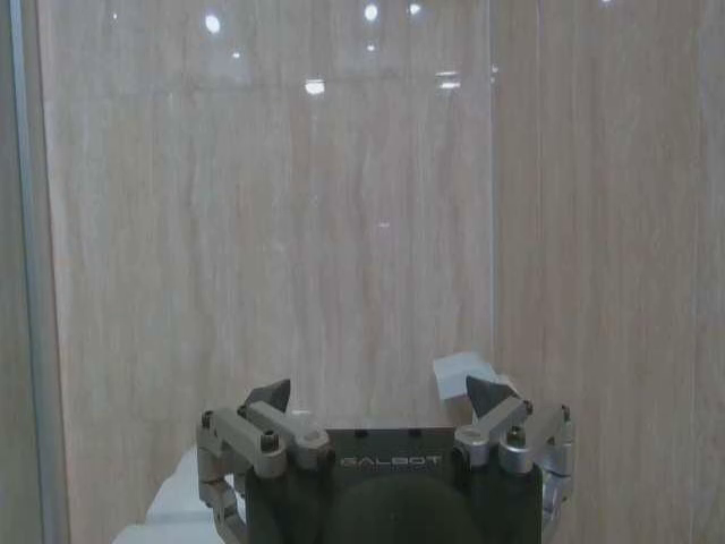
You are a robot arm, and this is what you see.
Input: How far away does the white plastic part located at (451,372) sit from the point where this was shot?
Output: 29.1 inches
